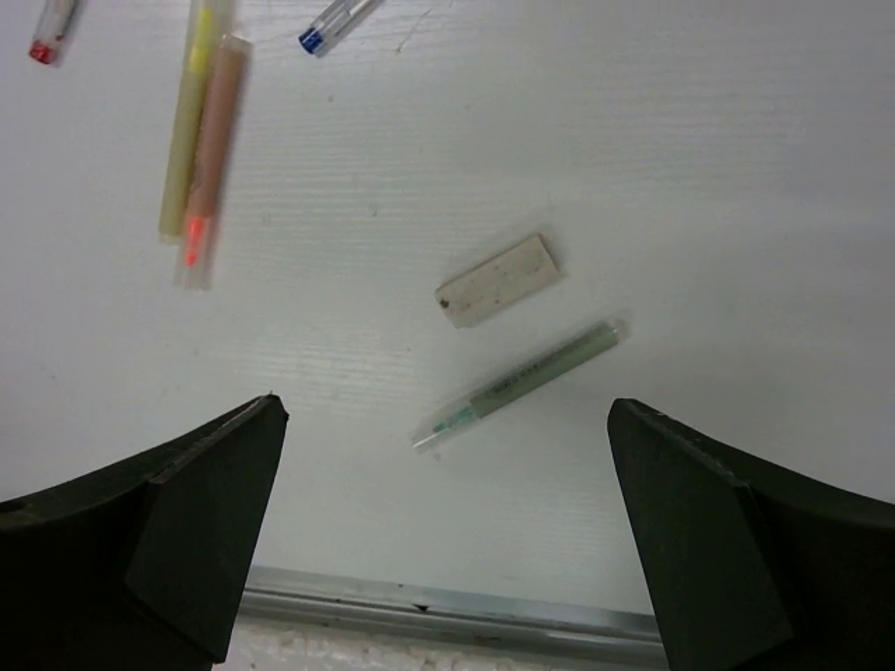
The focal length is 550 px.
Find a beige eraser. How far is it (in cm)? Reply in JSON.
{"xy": [520, 271], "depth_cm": 24.3}
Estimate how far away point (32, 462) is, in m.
0.338
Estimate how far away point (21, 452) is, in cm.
33.7
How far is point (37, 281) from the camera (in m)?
0.292
